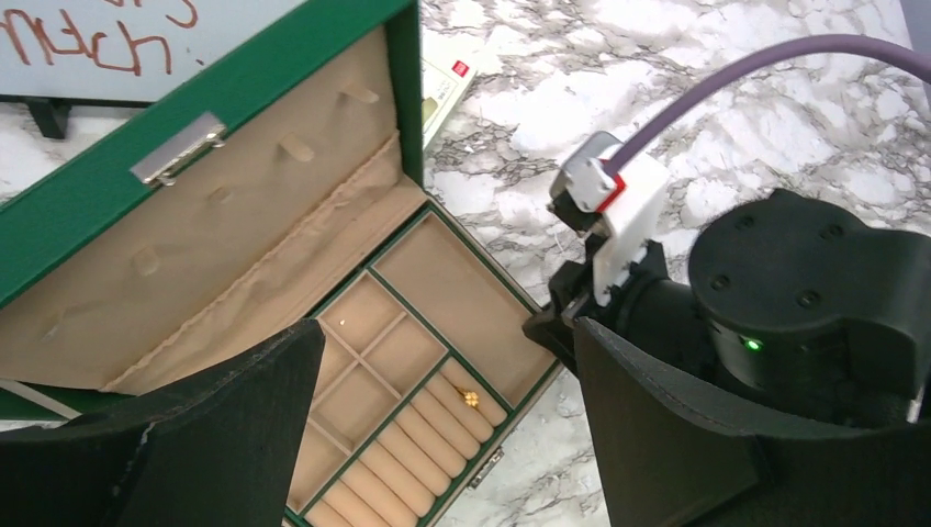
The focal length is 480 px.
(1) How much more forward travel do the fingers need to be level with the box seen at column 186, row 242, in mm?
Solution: About 81 mm.
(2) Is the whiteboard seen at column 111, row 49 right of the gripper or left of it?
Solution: I'm going with left.
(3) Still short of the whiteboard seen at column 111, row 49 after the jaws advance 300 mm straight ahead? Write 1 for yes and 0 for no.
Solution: 0
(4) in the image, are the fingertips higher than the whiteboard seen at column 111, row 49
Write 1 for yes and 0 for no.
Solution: 0.
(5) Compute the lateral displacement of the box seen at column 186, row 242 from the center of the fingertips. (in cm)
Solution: Something like 13.4 cm to the left.
